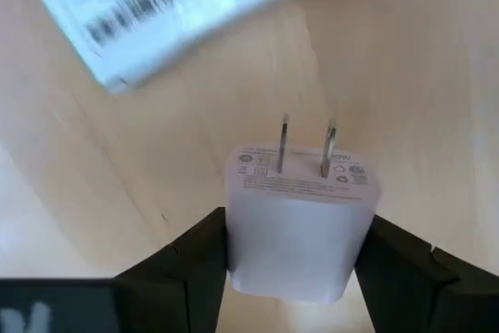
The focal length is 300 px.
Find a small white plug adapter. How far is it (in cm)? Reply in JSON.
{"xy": [302, 192], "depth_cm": 7.6}
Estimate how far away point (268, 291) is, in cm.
9.4
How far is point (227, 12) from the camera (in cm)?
8.6
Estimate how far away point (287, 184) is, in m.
0.078
